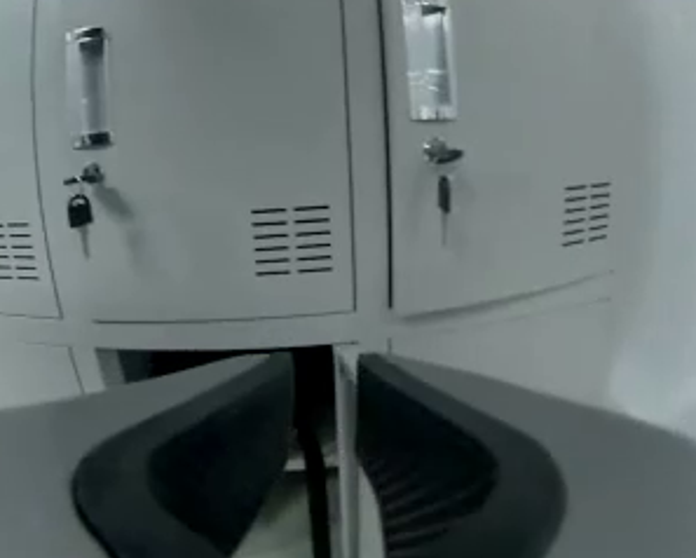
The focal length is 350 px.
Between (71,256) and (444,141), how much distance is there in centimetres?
35.7

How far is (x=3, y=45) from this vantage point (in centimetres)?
19.7

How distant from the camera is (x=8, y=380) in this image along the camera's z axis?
1.056 feet

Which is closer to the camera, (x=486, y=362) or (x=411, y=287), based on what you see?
(x=411, y=287)

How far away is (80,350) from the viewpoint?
1.038 feet

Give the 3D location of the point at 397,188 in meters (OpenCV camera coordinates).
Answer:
(0.042, -0.074, 0.290)

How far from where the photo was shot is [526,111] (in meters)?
0.281

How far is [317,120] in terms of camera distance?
267 mm

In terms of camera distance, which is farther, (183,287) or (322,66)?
(183,287)

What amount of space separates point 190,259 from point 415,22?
27.9 centimetres

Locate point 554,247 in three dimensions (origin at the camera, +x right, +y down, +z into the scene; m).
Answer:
(0.207, -0.023, 0.335)

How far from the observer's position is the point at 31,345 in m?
0.309

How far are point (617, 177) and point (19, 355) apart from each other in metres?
0.681

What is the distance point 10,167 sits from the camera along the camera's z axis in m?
0.242

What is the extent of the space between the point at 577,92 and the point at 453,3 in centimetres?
15.4

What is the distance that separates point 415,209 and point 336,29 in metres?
0.168

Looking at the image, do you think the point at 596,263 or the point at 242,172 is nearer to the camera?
the point at 242,172

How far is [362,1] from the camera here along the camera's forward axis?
0.235 meters

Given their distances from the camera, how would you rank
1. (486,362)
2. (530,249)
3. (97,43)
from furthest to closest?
(486,362), (530,249), (97,43)

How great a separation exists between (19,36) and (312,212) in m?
0.337

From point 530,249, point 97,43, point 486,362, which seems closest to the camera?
point 97,43

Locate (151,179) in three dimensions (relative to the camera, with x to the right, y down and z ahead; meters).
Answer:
(-0.169, -0.079, 0.265)

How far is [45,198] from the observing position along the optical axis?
25.8 cm
